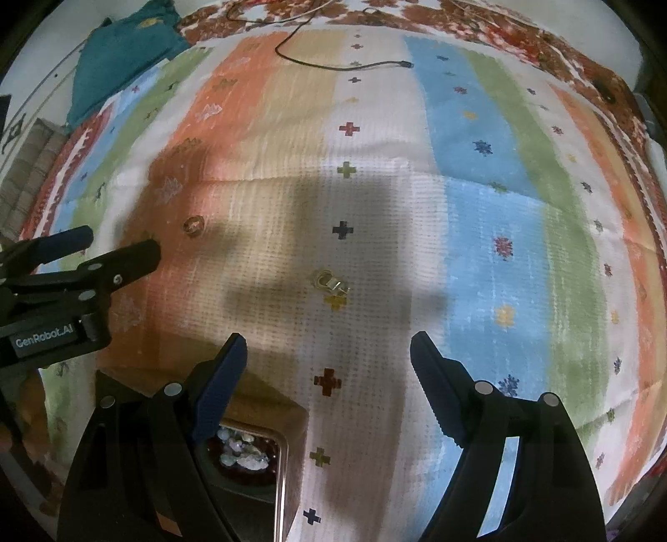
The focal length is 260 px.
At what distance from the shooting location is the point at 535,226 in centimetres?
18.2

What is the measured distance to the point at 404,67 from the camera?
0.864 ft

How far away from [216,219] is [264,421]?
169 millimetres

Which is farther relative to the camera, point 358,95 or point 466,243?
point 358,95

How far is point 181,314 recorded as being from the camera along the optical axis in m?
0.18

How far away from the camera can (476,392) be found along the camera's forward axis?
0.07m

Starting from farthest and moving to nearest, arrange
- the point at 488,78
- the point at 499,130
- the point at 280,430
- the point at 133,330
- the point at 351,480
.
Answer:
the point at 488,78, the point at 499,130, the point at 133,330, the point at 351,480, the point at 280,430

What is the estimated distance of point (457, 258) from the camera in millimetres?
178

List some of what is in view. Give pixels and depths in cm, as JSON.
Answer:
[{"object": "brown jewelry box", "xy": [250, 450], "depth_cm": 14.0}]

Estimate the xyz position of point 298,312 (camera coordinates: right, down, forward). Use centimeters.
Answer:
(-2.4, 2.8, 17.8)

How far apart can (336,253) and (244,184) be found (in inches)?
4.23

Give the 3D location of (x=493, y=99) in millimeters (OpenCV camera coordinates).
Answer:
(225, -243, 243)

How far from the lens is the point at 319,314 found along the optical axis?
176mm

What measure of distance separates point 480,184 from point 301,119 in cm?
19.0

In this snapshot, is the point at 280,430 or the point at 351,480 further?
the point at 351,480

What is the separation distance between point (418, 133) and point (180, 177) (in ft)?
0.82

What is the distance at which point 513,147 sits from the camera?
21.1cm

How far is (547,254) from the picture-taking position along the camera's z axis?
0.575 ft
